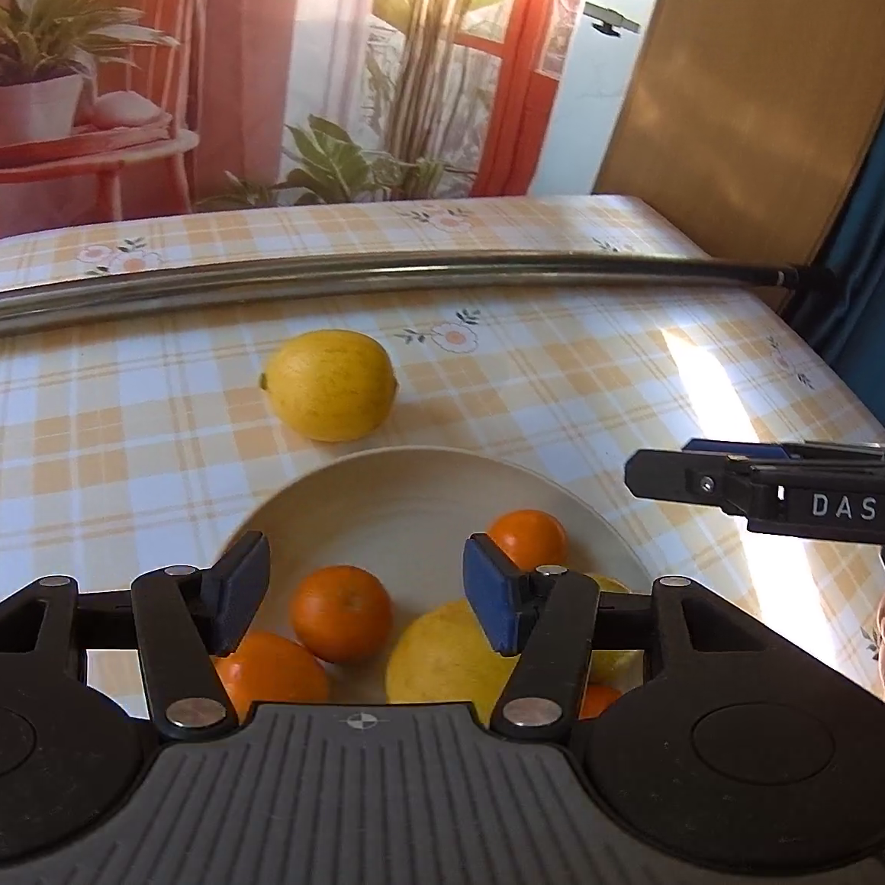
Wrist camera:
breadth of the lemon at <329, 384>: 2.3in.
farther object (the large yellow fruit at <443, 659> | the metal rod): The metal rod.
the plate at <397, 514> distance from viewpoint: 10.0in.
